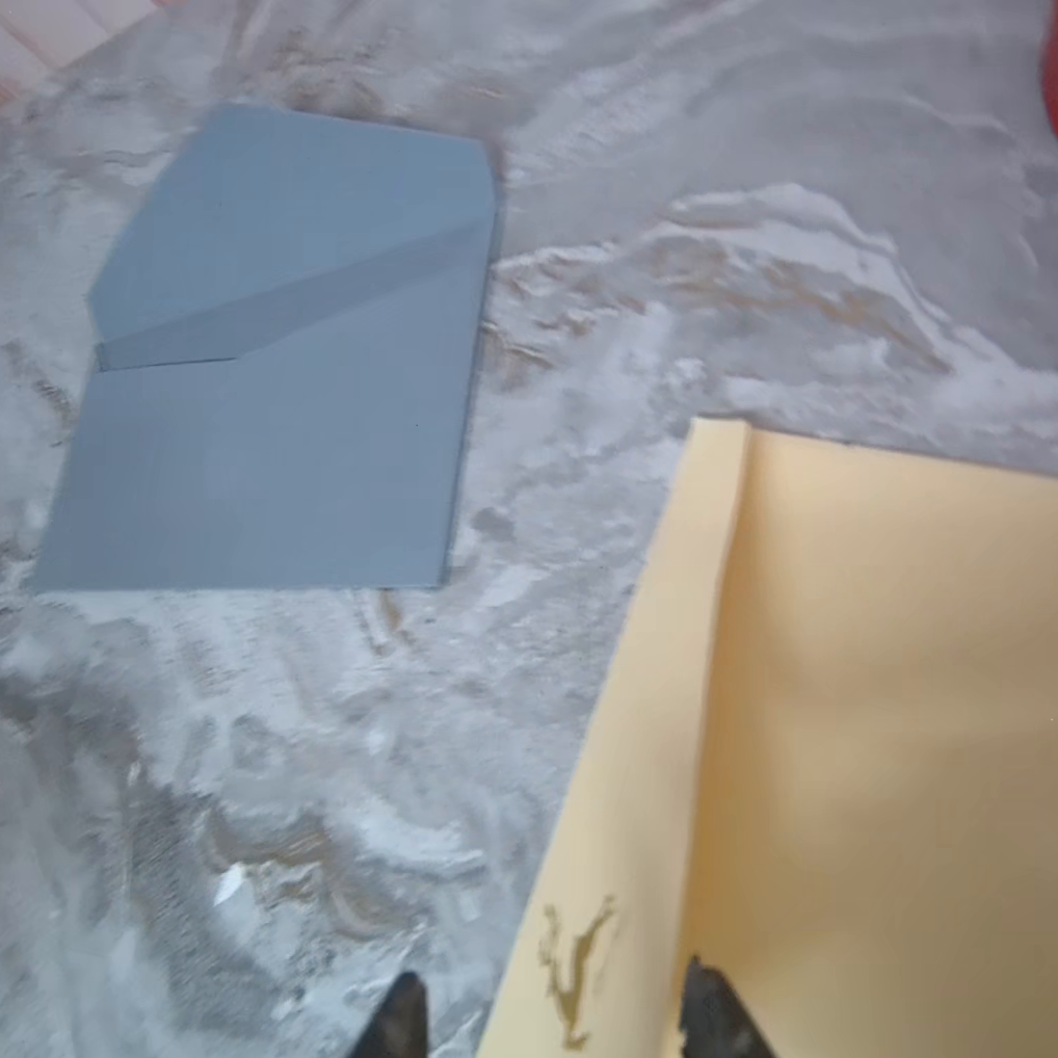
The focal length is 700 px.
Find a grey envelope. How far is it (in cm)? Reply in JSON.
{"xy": [287, 296], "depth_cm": 24.6}
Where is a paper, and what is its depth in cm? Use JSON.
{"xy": [967, 798], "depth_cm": 11.8}
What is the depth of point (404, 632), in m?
0.187
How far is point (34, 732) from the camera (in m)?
0.264
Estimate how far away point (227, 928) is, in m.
0.194
